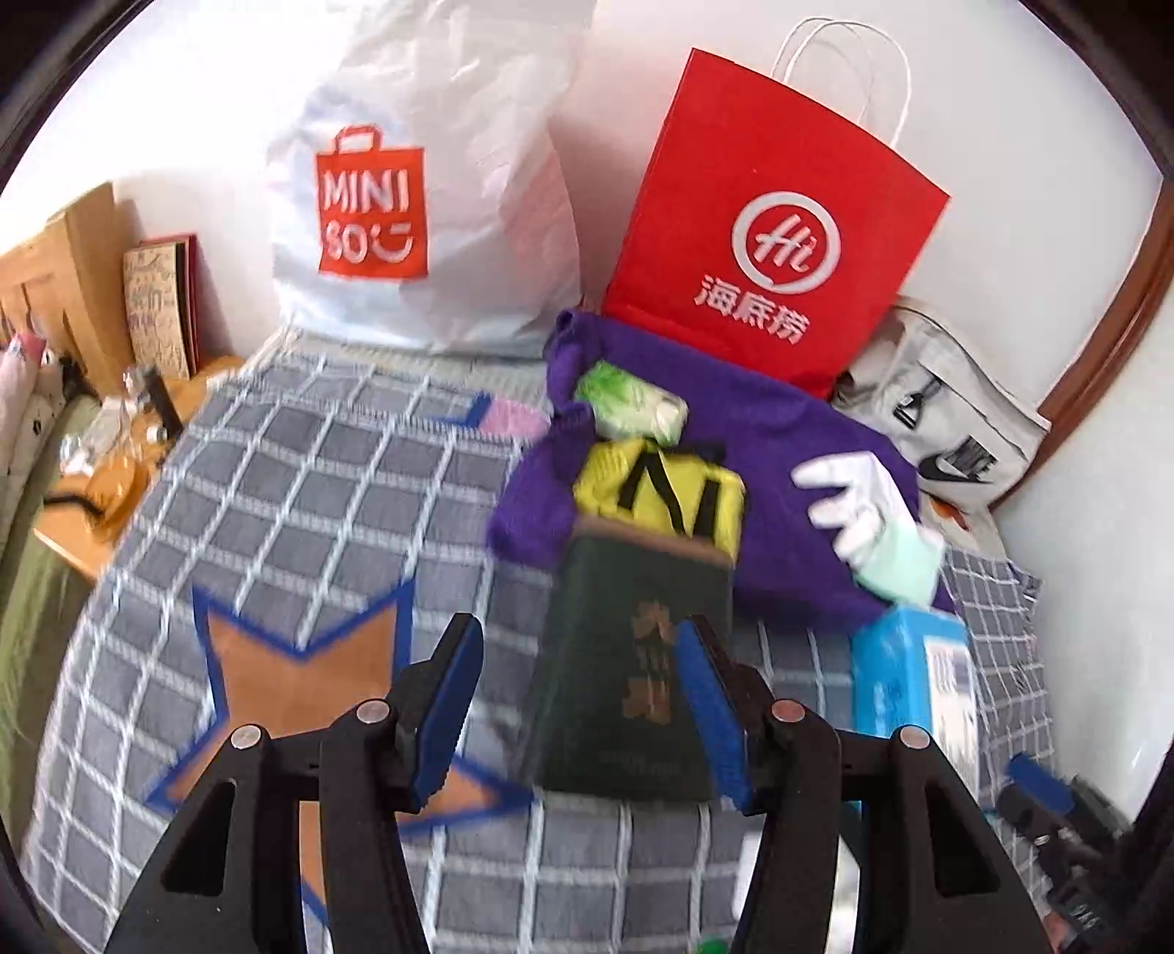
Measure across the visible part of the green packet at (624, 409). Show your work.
Real span ~ 7.7 cm
Endpoints: (577, 386), (679, 436)
Span in pixels = sqrt((679 - 577)**2 + (436 - 386)**2) = 114 px
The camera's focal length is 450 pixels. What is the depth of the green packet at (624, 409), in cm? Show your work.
Distance from the camera = focal length * real span / span in pixels = 450 * 7.7 / 114 = 30.4 cm
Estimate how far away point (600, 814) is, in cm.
17.8
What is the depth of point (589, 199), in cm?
34.7
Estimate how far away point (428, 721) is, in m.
0.073
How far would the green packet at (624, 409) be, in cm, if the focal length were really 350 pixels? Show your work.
Distance from the camera = focal length * real span / span in pixels = 350 * 7.7 / 114 = 23.6 cm
